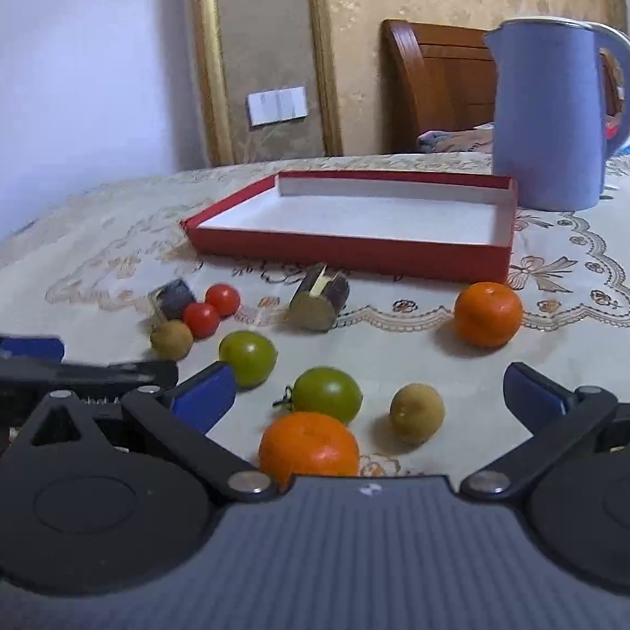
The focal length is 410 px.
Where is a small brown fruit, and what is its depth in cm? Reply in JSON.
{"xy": [418, 406], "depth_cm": 18.2}
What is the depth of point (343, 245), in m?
0.339
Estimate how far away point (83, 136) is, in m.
0.872
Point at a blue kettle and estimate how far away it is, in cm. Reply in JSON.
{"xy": [552, 145], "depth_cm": 43.1}
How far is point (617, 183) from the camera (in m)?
0.539
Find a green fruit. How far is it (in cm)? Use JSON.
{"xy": [248, 352], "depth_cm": 22.5}
